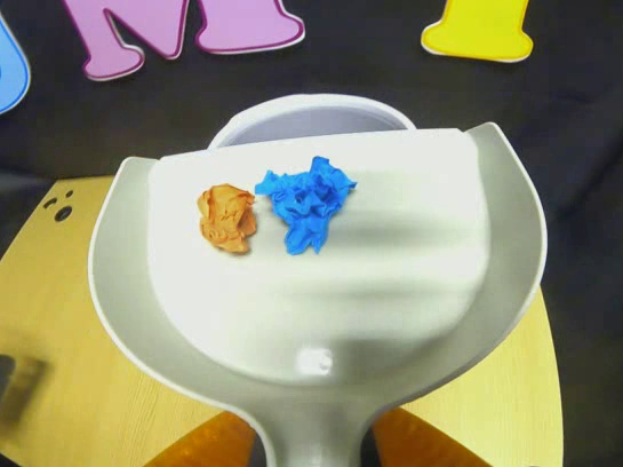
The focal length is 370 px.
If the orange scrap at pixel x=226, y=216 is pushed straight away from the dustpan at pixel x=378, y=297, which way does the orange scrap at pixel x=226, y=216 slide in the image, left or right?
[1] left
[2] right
1

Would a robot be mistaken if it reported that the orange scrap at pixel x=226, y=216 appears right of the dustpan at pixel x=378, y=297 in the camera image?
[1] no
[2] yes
2

